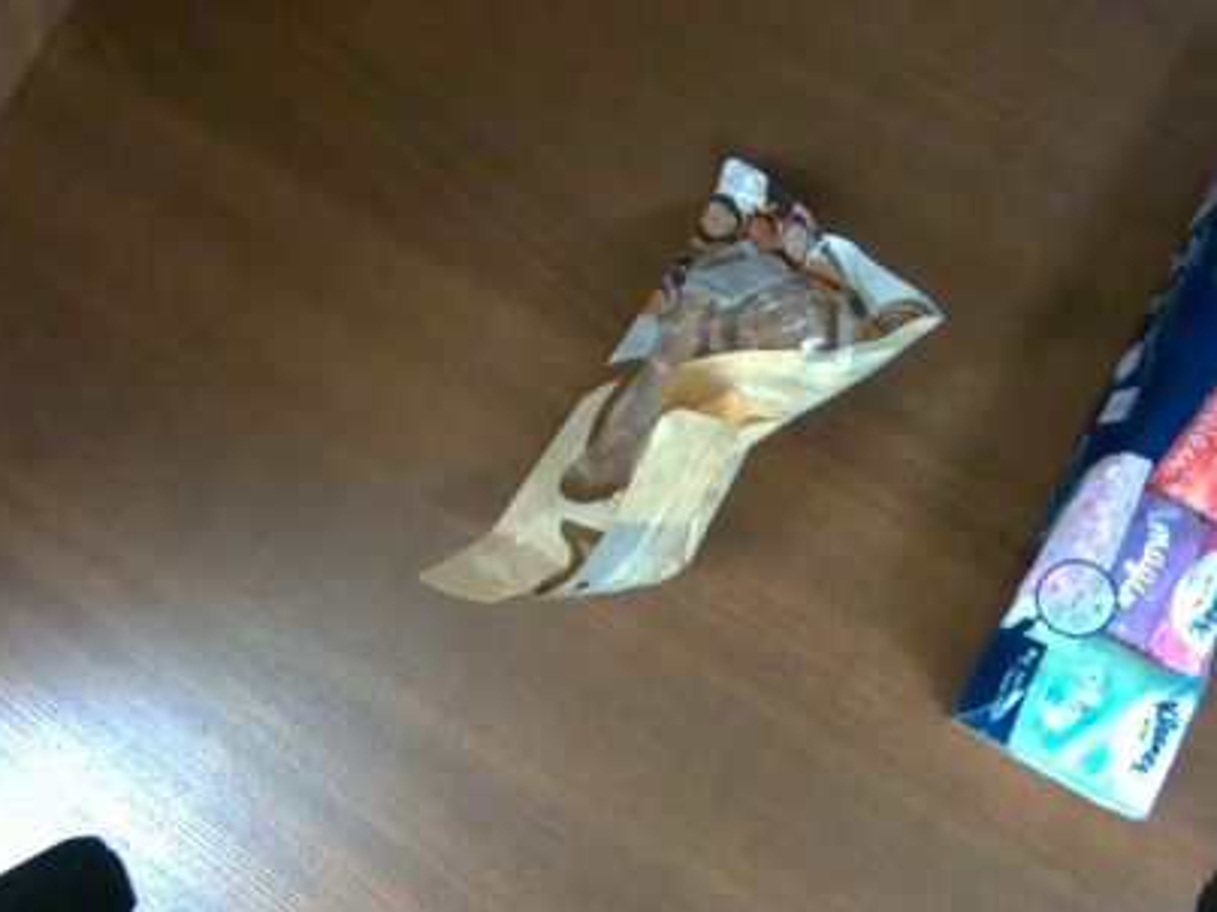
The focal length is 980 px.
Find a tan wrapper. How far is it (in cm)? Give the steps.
Location: (705, 433)
Edges: (574, 593), (837, 235)
Apparent size = √((837 − 574)² + (593 − 235)²) = 444 px
True size ≈ 16.7 cm
Distance = focal length × true size / apparent size = 980 × 16.7 / 444 = 36.9 cm
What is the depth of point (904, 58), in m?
0.432
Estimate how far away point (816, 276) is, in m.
0.386
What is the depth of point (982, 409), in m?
0.412
